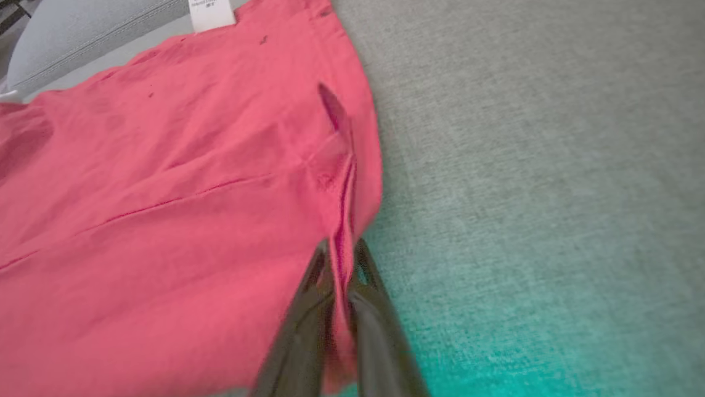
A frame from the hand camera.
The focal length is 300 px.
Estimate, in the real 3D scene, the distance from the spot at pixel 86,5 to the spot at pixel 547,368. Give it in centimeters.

about 62.4 cm

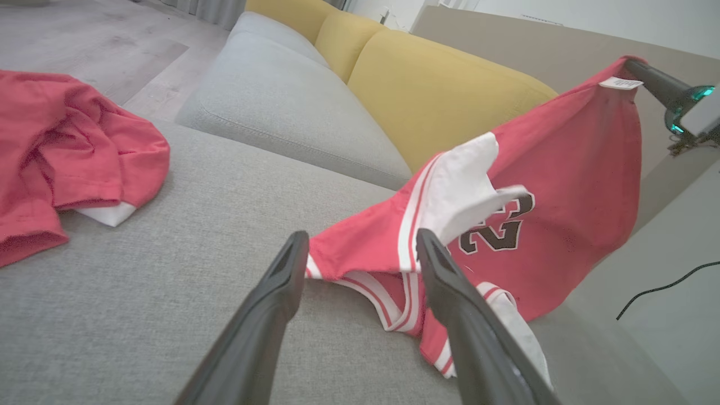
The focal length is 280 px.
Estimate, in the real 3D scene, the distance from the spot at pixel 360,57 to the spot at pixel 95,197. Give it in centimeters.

about 151.1 cm

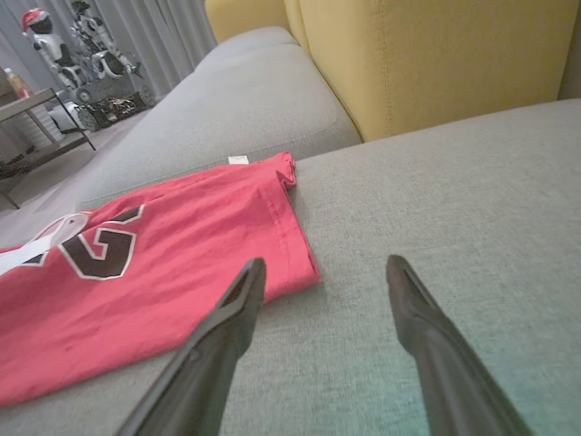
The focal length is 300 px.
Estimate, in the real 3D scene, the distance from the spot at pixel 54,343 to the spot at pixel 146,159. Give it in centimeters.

about 44.5 cm

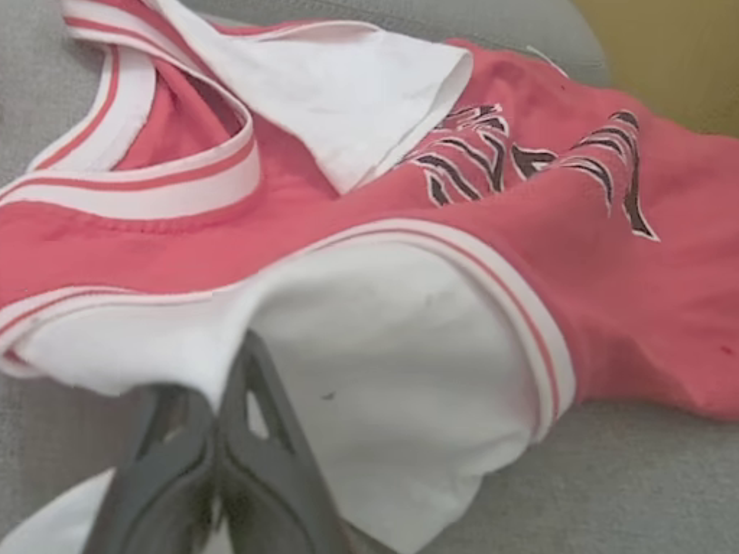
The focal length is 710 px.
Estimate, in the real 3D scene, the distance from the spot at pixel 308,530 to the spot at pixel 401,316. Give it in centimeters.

about 6.5 cm

